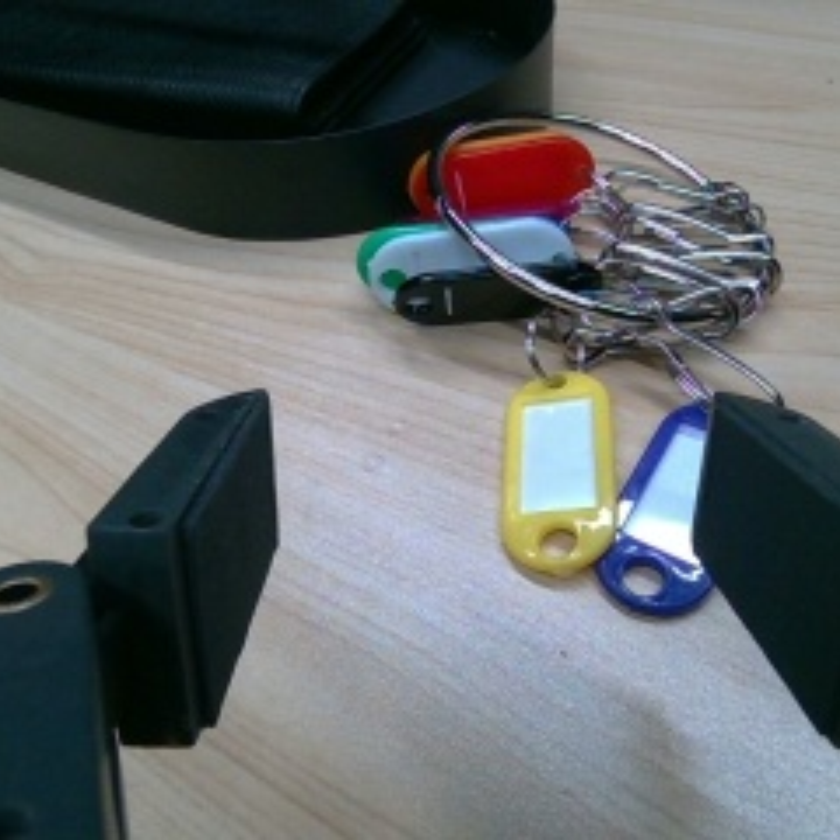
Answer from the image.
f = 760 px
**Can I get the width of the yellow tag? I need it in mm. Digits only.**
20

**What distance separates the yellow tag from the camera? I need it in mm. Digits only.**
139

